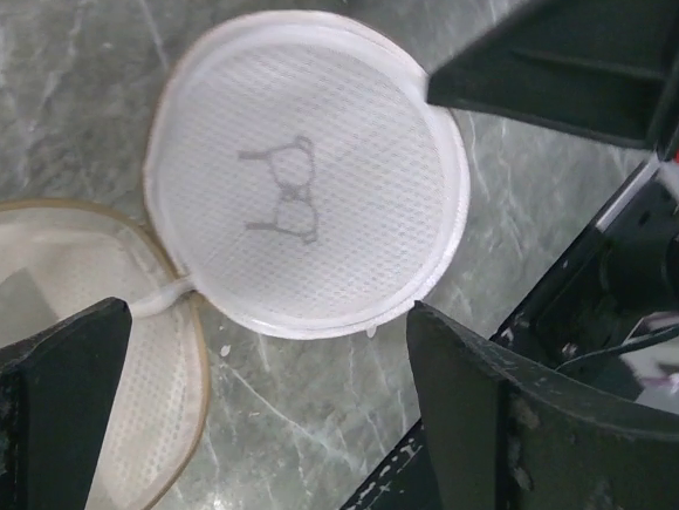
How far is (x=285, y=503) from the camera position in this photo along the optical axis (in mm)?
336

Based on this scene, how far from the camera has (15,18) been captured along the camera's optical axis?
31.5cm

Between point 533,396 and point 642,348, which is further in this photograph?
point 642,348

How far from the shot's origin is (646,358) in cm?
45.2

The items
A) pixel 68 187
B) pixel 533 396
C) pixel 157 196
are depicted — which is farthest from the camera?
pixel 68 187

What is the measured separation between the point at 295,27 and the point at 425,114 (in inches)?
2.47

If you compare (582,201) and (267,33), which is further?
(582,201)

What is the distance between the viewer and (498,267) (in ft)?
1.382

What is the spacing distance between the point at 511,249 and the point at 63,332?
1.247ft

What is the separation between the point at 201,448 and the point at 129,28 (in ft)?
0.960

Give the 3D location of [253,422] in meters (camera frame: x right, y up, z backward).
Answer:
(-0.058, -0.112, -0.335)

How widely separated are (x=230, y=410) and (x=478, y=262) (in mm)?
223

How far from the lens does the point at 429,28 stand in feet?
1.416

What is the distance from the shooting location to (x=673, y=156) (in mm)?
167

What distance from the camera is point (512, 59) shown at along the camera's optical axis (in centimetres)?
18.7

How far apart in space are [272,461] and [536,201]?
0.983 feet

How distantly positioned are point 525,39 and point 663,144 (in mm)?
57

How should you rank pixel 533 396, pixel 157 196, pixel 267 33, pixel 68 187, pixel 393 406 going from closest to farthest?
pixel 533 396 < pixel 267 33 < pixel 157 196 < pixel 68 187 < pixel 393 406

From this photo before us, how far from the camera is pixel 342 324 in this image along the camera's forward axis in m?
0.238

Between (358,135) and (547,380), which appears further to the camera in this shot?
(358,135)

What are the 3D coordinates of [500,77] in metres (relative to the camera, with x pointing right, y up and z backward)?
(0.059, 0.065, -0.192)

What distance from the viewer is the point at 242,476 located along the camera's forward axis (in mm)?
328

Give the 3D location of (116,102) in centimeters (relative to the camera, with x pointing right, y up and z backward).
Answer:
(-15.3, 10.5, -33.1)
